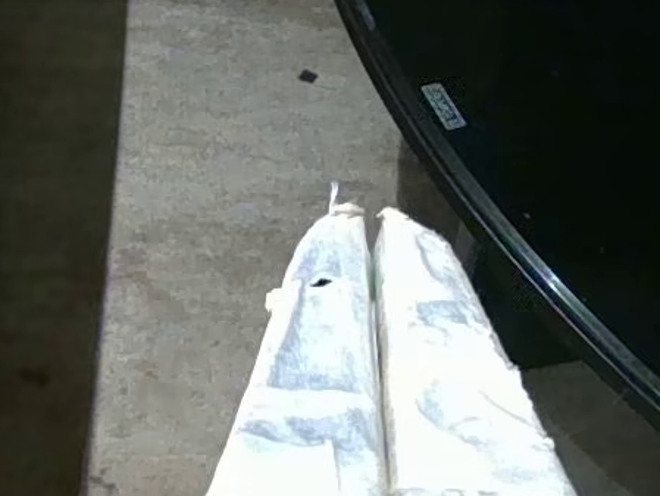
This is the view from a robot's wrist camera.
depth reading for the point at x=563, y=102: 43 cm
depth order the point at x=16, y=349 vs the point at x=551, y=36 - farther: The point at x=16, y=349
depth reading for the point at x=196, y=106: 95 cm
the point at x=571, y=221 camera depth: 39 cm
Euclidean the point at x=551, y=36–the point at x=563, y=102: 4 cm
